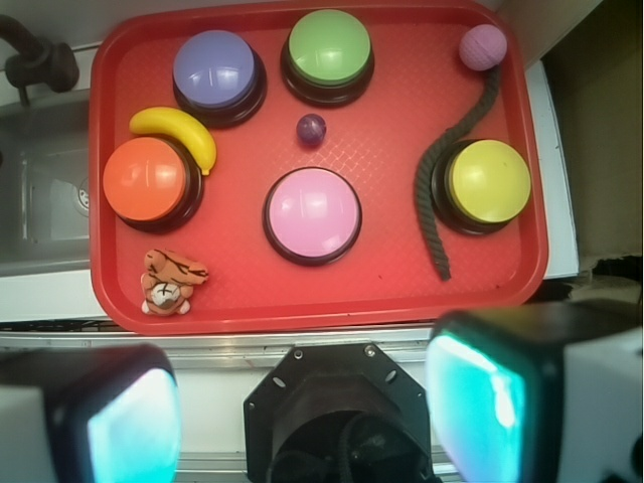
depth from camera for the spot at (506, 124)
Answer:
The camera is 31.1 cm from the spot at (506, 124).
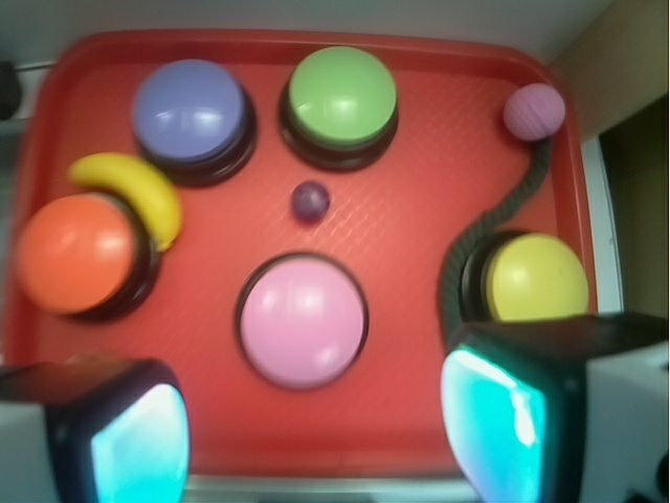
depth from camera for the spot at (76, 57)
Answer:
The camera is 23.8 cm from the spot at (76, 57).
